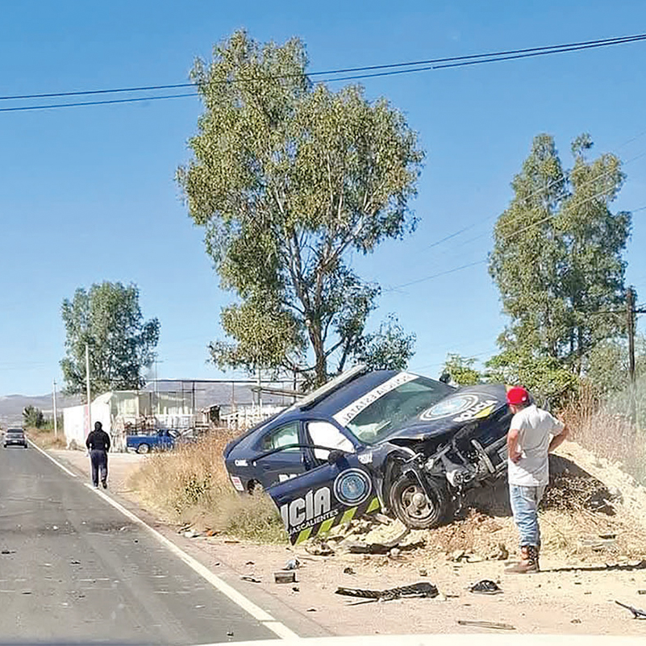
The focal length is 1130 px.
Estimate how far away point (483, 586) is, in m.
10.461
